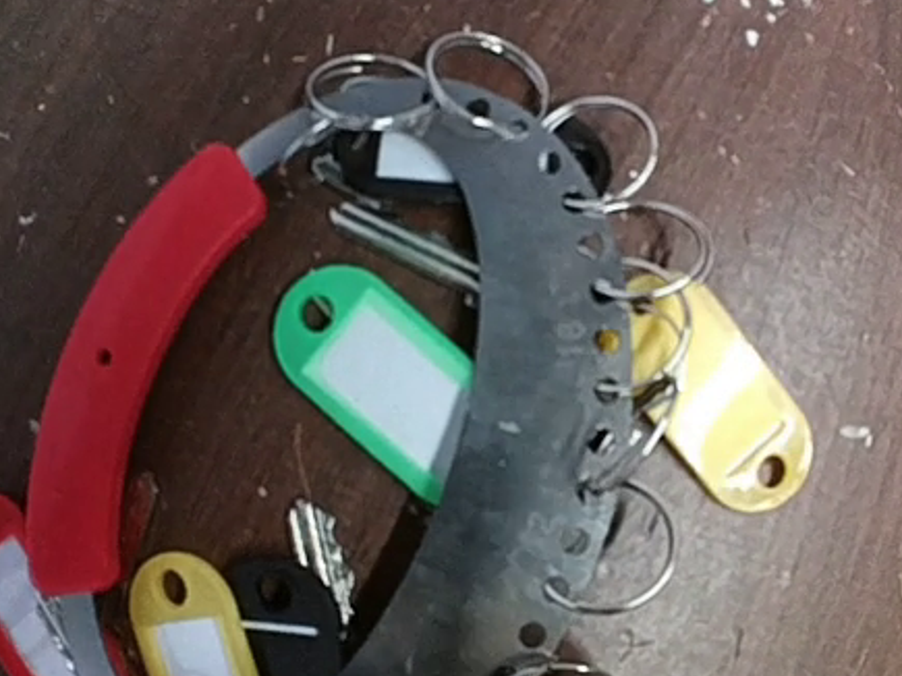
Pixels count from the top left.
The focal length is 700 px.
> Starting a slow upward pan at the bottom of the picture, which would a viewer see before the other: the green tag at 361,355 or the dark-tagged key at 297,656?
The dark-tagged key
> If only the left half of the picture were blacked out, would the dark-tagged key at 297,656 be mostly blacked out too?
Yes
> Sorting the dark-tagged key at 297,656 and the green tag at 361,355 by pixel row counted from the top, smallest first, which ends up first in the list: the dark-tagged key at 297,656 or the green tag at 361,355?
The green tag
